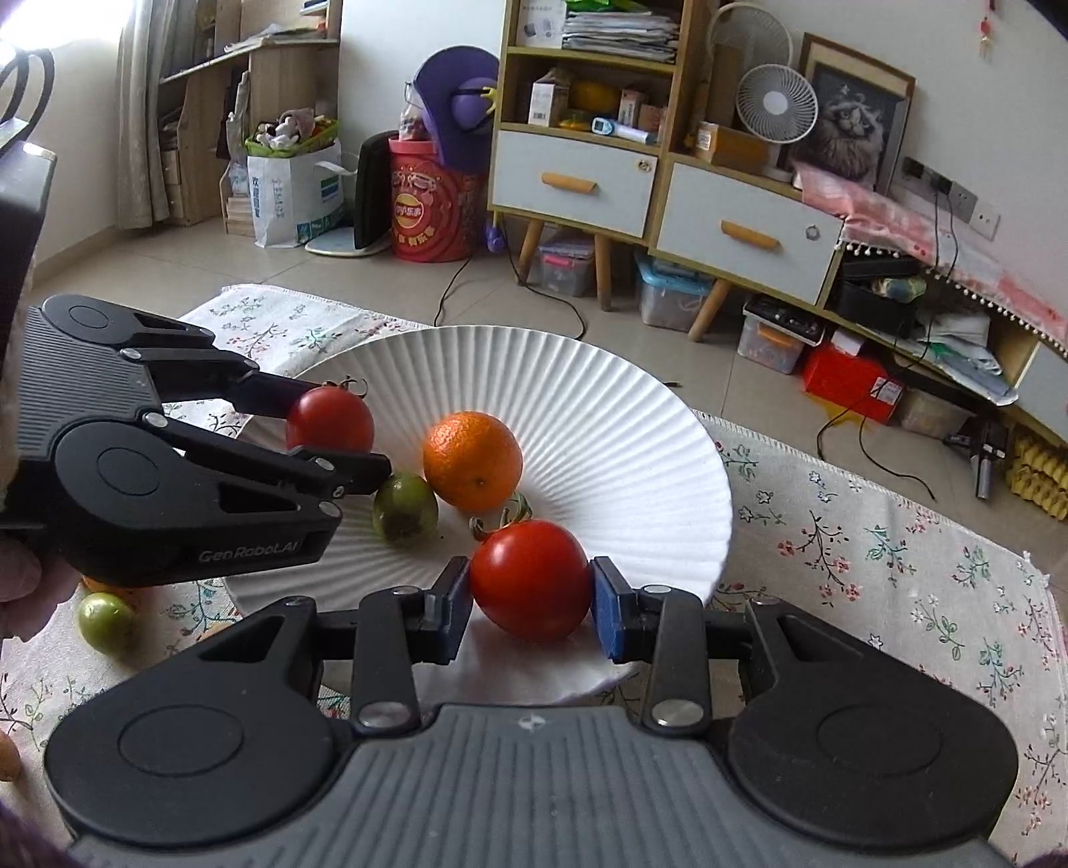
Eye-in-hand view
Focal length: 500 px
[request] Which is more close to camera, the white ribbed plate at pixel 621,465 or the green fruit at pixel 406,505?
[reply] The green fruit.
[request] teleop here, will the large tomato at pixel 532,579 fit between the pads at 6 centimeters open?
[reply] Yes.
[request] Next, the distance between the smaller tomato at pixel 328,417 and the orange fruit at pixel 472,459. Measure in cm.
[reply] ~6.1 centimeters.
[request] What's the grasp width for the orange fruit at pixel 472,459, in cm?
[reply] ~4.1 centimeters.
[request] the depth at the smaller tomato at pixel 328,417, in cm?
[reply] ~18.4 centimeters.
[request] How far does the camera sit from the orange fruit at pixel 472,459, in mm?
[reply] ~200 millimeters.
